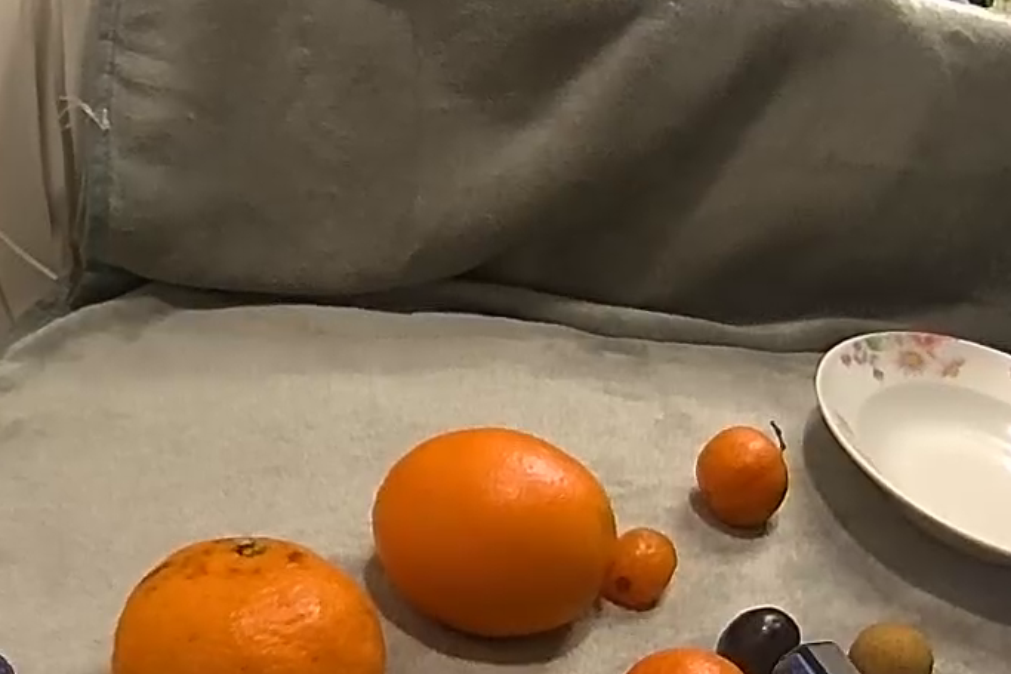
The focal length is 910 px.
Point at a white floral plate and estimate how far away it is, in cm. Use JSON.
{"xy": [974, 437], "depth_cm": 36.2}
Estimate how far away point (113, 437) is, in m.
0.35
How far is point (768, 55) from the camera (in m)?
0.38
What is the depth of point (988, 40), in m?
0.36
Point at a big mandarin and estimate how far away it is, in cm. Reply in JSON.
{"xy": [250, 651], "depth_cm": 20.4}
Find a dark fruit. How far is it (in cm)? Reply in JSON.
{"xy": [761, 637], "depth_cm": 24.9}
